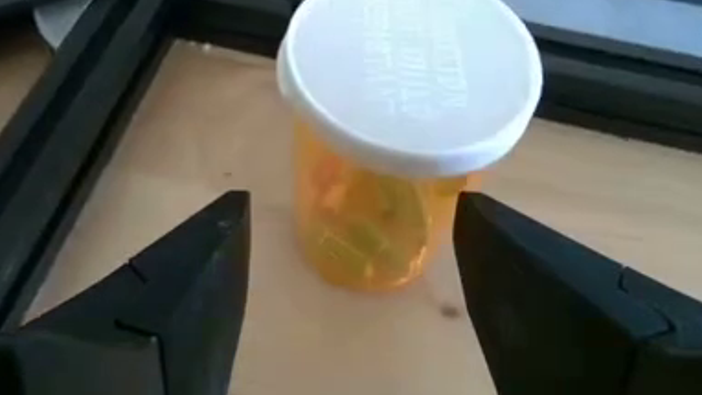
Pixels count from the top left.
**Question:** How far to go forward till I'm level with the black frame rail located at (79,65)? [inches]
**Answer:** 2.3 inches ahead.

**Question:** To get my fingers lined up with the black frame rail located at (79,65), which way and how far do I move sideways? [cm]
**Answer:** Maybe 6.8 centimetres left.

